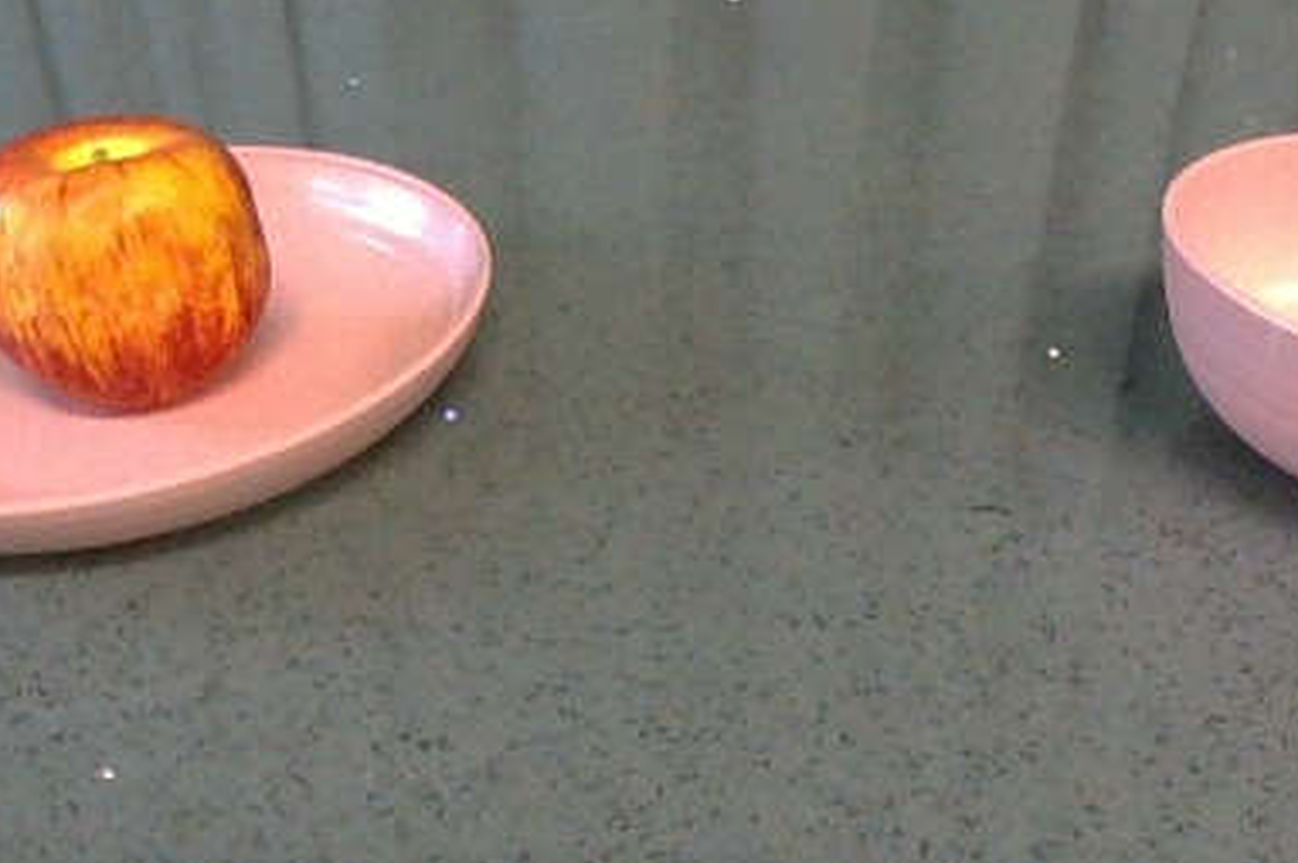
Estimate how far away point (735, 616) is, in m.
0.287
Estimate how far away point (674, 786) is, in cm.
24.7
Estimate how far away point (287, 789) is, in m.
0.247
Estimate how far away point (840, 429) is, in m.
0.347
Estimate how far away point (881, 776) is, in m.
0.249
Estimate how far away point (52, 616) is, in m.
0.287
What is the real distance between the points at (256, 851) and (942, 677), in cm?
13.6
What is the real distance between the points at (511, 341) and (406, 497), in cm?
7.5
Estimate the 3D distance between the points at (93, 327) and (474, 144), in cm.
23.0
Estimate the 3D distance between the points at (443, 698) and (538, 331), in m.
0.150
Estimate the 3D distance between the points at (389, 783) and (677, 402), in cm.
14.4
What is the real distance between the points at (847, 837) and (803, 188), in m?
0.290
